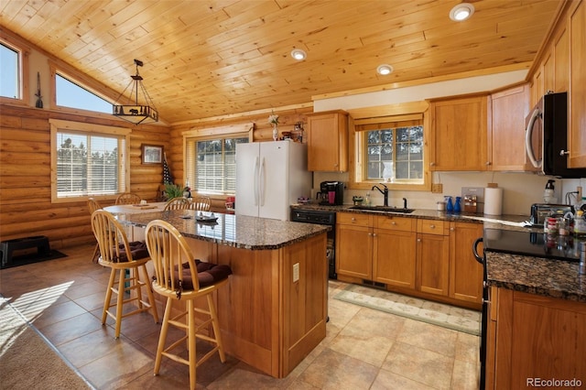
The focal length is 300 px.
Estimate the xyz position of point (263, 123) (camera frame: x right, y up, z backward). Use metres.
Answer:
(-0.53, 1.28, -5.29)

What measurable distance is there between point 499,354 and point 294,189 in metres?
3.20

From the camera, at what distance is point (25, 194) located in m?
4.82

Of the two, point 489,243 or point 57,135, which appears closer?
point 489,243

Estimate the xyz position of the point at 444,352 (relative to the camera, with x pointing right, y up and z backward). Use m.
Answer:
(1.16, -1.21, -2.27)

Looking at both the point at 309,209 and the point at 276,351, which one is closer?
the point at 276,351

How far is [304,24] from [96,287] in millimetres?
3844

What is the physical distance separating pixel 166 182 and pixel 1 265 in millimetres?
3041

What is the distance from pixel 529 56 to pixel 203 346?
409cm

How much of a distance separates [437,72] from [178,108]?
4.72m

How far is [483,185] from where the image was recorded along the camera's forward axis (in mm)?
3365

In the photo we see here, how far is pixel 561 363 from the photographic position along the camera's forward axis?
3.62 ft

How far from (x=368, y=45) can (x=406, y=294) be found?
2811mm

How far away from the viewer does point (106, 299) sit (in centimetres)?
264

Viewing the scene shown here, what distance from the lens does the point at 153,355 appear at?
2211 mm

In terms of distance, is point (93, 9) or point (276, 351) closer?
point (276, 351)

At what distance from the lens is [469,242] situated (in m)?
2.91

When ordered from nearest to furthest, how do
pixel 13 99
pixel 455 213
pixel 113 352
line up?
pixel 113 352 < pixel 455 213 < pixel 13 99

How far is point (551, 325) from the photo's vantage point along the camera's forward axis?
111 cm

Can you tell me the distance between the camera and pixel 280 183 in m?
4.14

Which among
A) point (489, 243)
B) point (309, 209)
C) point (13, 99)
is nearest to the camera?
point (489, 243)

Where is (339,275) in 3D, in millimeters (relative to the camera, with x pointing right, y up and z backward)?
(585, -1013, -3752)

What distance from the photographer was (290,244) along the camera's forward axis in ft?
6.37
